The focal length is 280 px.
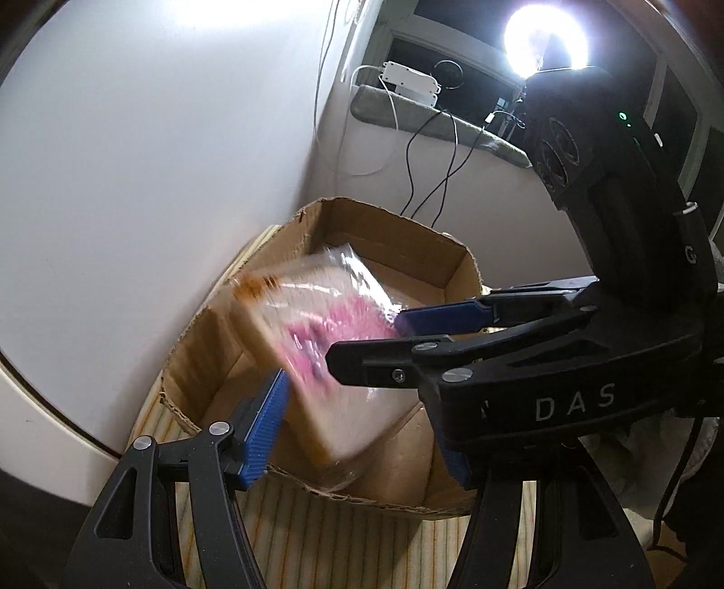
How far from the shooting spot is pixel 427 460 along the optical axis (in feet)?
0.517

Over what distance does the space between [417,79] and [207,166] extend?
53.5 cm

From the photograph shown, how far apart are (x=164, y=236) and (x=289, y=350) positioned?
0.142 metres

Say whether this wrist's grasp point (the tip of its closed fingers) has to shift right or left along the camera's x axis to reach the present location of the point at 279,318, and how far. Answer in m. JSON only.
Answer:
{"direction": "left", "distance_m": 0.035}

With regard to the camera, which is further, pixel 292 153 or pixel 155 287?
pixel 292 153

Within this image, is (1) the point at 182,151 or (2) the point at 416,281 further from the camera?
(2) the point at 416,281

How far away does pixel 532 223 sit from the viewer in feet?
1.879

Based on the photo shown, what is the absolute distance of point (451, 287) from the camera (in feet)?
0.921

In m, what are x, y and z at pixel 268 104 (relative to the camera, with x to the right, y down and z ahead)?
(-0.099, -0.221, 0.246)

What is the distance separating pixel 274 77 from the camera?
0.728ft

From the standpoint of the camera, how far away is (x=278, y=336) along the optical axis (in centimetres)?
12.0

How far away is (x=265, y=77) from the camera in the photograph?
0.206 metres

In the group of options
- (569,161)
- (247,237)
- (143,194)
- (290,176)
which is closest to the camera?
(569,161)

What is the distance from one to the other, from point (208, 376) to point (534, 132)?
0.216 meters

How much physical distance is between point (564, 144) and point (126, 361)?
0.869 ft

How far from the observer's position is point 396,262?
12.02 inches

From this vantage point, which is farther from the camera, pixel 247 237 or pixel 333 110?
pixel 333 110

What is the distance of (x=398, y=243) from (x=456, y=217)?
1.257ft

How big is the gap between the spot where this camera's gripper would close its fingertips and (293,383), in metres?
0.032

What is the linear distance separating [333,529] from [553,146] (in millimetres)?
207

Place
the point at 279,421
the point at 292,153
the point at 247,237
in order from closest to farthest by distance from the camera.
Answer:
1. the point at 279,421
2. the point at 247,237
3. the point at 292,153

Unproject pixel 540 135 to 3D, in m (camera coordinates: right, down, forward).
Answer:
(0.073, -0.065, 0.078)

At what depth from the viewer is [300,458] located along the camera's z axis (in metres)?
0.139

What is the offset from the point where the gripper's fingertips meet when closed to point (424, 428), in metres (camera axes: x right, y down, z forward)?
(0.048, 0.054, 0.044)

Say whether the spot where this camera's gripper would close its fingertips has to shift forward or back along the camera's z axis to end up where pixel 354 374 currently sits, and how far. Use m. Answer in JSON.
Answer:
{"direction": "back", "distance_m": 0.033}

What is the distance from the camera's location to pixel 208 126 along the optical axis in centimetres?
16.5

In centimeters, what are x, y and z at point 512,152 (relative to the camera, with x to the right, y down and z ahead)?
(34.5, -32.7, 47.7)
